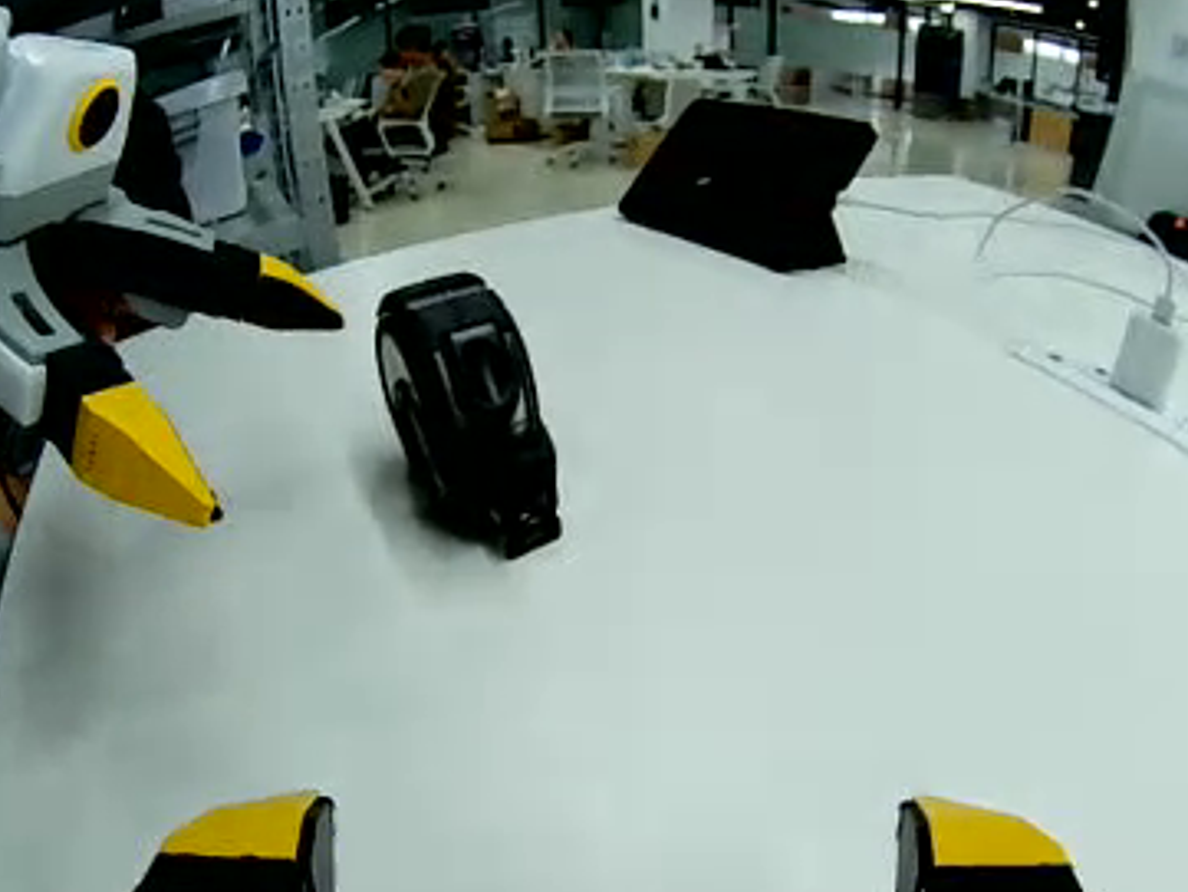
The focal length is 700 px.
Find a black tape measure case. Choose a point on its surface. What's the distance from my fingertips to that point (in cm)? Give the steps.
Where the fingertips would meet: pixel (638, 776), depth: about 12.5 cm
Black tape measure case: pixel (452, 357), depth: about 24.1 cm
Ahead = object depth - fingertip depth = 24.1 - 12.5 = 11.6 cm
Right of the fingertips: about -6.3 cm
Down from the fingertips: about -9.8 cm
Total distance = sqrt(ahead^2 + right^2 + down^2) = sqrt(11.6^2 + (-6.3)^2 + (-9.8)^2) = 16.4 cm
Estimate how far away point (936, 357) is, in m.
0.383
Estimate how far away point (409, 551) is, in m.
0.261
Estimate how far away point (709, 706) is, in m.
0.198
